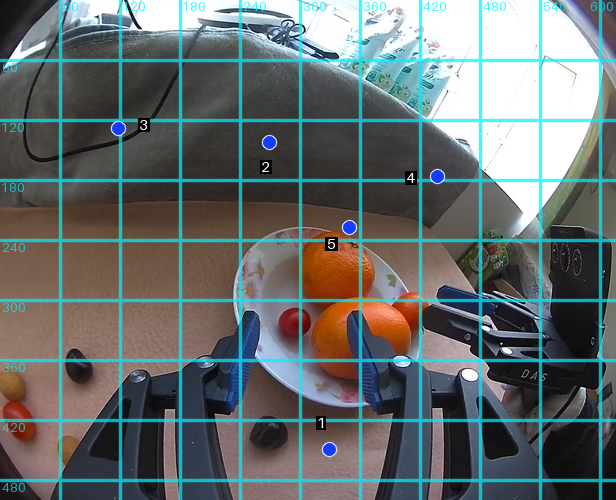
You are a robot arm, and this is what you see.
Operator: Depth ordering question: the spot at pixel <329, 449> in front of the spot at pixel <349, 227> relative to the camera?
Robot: yes
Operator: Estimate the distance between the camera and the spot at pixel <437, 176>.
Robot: around 0.342 m
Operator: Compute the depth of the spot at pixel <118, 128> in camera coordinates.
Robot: around 0.141 m
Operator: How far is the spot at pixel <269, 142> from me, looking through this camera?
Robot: around 0.208 m
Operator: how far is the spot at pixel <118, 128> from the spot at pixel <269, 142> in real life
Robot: around 0.150 m
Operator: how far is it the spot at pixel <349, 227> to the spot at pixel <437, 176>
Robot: around 0.190 m
